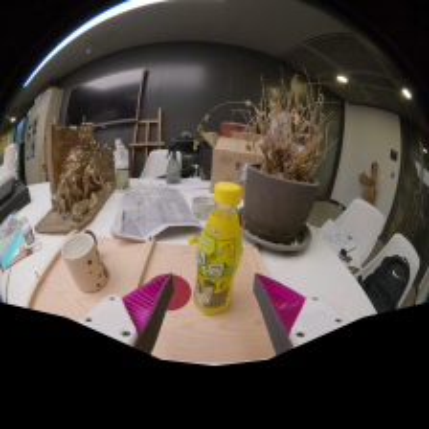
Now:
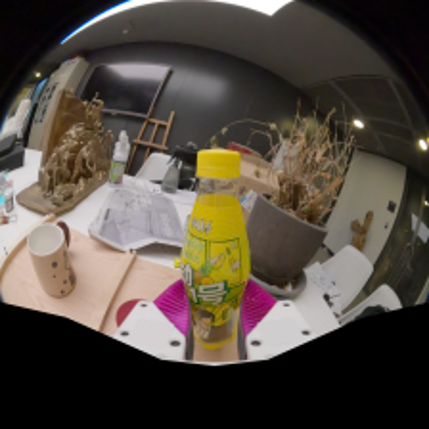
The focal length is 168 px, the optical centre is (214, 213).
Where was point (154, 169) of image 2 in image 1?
[156, 166]
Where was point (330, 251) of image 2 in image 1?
[343, 207]
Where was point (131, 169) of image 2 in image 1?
[134, 172]
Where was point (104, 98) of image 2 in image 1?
[90, 117]
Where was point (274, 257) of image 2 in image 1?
[272, 217]
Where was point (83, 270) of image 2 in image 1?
[113, 264]
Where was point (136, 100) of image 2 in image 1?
[121, 107]
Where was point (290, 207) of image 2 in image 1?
[278, 171]
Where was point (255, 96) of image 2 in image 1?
[235, 73]
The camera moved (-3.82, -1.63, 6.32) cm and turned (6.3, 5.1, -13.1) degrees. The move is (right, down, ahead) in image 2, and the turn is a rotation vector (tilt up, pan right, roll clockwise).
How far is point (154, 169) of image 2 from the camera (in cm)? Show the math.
Match in image 1: (156, 166)
Lens distortion: too large to triangulate
Depth ~ 162.5 cm
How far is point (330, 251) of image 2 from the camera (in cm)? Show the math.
Match in image 1: (343, 207)
Lens distortion: too large to triangulate
Depth ~ 306.4 cm
